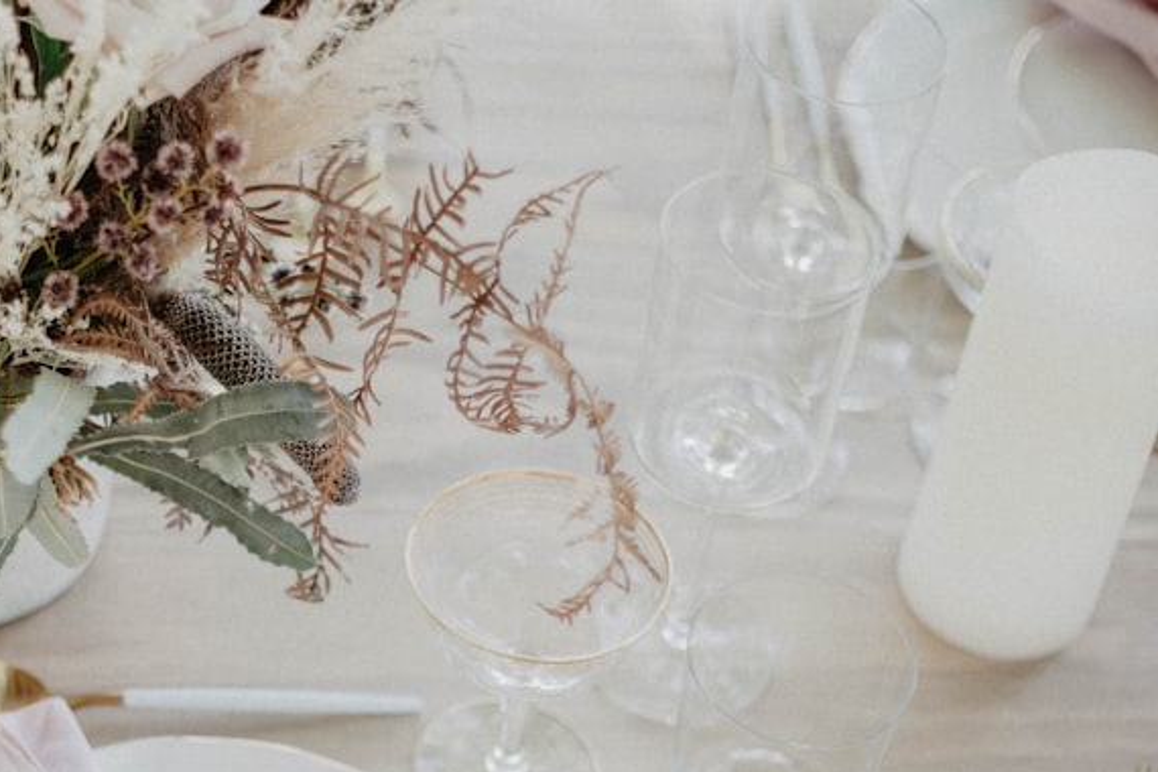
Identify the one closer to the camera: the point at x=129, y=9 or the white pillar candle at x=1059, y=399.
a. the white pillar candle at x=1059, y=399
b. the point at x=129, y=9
b. the point at x=129, y=9
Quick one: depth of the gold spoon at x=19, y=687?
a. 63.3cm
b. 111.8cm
b. 111.8cm
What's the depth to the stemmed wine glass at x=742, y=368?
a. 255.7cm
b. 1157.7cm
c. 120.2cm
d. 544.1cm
c. 120.2cm
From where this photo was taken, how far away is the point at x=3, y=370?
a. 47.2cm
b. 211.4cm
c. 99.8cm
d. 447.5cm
c. 99.8cm
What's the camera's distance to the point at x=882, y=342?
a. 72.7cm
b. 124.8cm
b. 124.8cm
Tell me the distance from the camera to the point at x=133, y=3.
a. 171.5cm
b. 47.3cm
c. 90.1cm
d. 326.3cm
c. 90.1cm
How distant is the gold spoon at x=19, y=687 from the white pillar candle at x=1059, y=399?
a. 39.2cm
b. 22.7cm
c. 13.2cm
a. 39.2cm
